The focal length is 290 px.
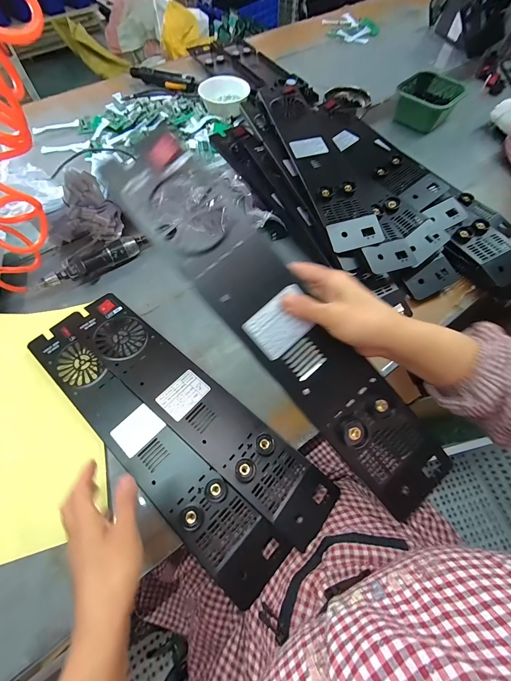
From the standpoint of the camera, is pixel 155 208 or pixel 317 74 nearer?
pixel 155 208

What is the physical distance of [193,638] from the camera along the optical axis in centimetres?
41.4

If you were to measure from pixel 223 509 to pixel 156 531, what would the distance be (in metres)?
0.095

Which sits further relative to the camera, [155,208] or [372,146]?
[372,146]

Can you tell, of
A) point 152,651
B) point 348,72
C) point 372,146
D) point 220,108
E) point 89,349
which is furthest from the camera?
point 348,72

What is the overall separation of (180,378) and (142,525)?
0.202m

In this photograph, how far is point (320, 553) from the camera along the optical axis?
1.168 ft

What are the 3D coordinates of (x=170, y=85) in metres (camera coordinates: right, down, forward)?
(-0.263, -0.793, 0.897)

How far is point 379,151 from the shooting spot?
2.171ft

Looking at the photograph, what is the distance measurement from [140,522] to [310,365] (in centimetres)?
31.1

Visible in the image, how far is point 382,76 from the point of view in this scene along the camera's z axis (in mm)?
1351

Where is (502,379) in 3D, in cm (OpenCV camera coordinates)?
(21.9, 3.5, 25.6)

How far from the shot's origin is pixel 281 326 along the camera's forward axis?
1.022 feet

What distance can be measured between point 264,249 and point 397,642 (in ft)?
1.077

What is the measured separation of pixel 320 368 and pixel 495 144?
936 mm

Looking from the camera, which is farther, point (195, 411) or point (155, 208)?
point (195, 411)

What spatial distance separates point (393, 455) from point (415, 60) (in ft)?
5.383

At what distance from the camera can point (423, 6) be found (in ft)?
4.076

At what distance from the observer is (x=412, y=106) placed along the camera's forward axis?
0.791 m

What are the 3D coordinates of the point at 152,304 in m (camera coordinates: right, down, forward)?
(-0.196, -0.068, 0.547)

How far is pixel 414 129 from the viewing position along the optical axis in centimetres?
83.1

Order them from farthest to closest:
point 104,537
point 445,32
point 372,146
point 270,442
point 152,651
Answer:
1. point 445,32
2. point 372,146
3. point 152,651
4. point 270,442
5. point 104,537

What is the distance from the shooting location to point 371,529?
0.369 meters
